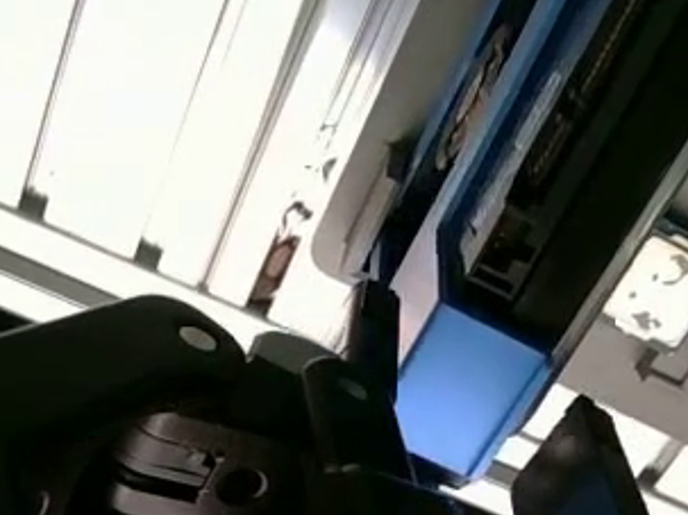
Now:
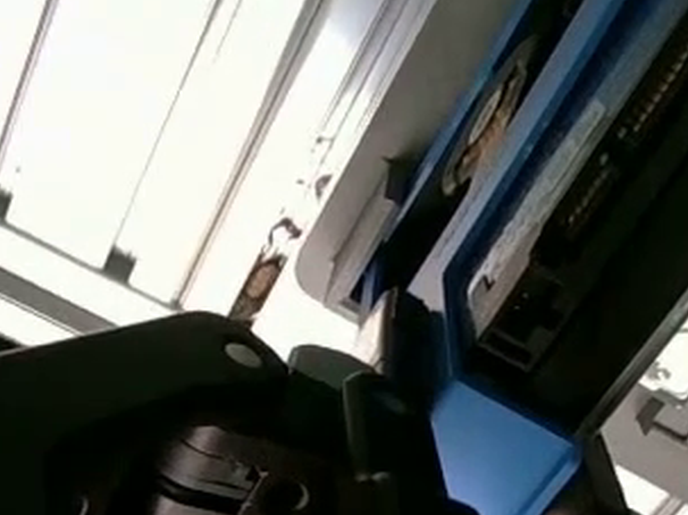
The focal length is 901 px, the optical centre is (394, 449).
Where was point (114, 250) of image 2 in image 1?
[142, 242]
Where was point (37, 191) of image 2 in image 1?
[73, 193]
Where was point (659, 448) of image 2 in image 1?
[657, 393]
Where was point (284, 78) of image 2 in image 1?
[289, 73]
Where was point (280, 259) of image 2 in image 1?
[294, 240]
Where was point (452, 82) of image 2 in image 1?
[442, 66]
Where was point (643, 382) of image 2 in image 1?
[636, 330]
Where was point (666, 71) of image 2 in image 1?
[606, 40]
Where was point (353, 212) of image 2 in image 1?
[360, 192]
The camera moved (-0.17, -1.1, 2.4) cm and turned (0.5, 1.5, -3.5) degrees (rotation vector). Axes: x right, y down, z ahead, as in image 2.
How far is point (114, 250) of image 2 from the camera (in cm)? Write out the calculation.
Same point in image 1: (142, 242)
Lens distortion: small
With the camera's turn undone = (142, 242) rotated by (-0.5, -1.5, 3.5) degrees = (130, 233)
Parallax in y = 233 − 250 = -17 px
Pixels from centre = 233 − 449 = -216 px
Depth = (focal length × move down − pixels from centre × move ahead) / parallax = (901 × (-1.1) − (-216) × 2.4) / (-17) = (-991.1 − (-518.4)) / (-17) = -472.7 / (-17) = 27.8 cm
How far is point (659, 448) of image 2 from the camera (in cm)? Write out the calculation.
Same point in image 1: (657, 393)
Lens distortion: small
With the camera's turn undone = (657, 393) rotated by (-0.5, -1.5, 3.5) degrees = (634, 417)
Parallax in y = 417 − 448 = -31 px
Pixels from centre = 417 − 449 = -32 px
Depth = (focal length × move down − pixels from centre × move ahead) / parallax = (901 × (-1.1) − (-32) × 2.4) / (-31) = (-991.1 − (-76.8)) / (-31) = -914.3 / (-31) = 29.5 cm
